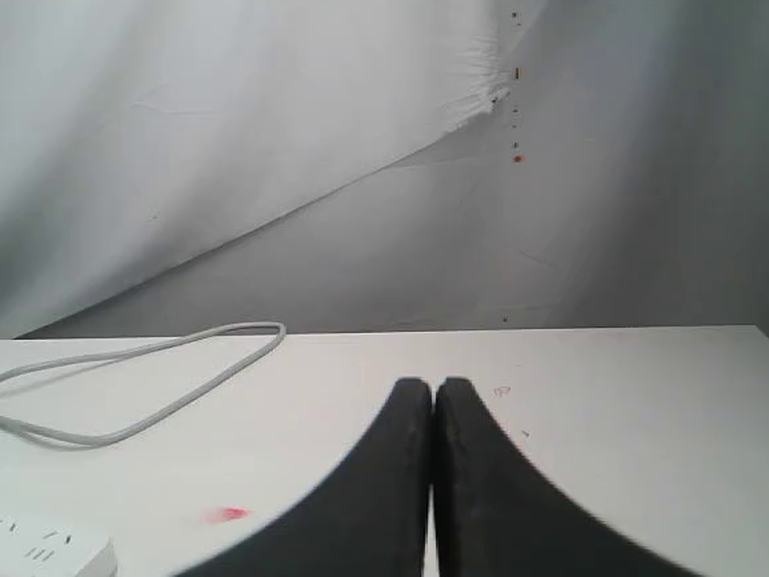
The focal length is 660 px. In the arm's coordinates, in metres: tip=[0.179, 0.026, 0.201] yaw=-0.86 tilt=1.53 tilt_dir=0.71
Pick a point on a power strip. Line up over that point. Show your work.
Power strip: pixel (45, 559)
Going straight down, the gripper lands: below the image
Offset right in the image: about -0.220 m
Offset up in the image: about 0.188 m
Image right, in the arm's axes = (cos(yaw), sin(yaw)) = (cos(-0.86), sin(-0.86)) = (0.652, -0.758)
Image up, in the arm's axes = (-sin(yaw), cos(yaw)) = (0.758, 0.652)
Move = offset right * image right + offset up * image up = -0.220 * (0.652, -0.758) + 0.188 * (0.758, 0.652) = (-0.001, 0.289) m
Goal = tip + move = (0.179, 0.026) + (-0.001, 0.289) = (0.178, 0.315) m
Distance to move = sqrt((-0.001)^2 + 0.289^2) = 0.289 m
Already lined up (within 0.02 m)? 0.289 >= 0.02, so no
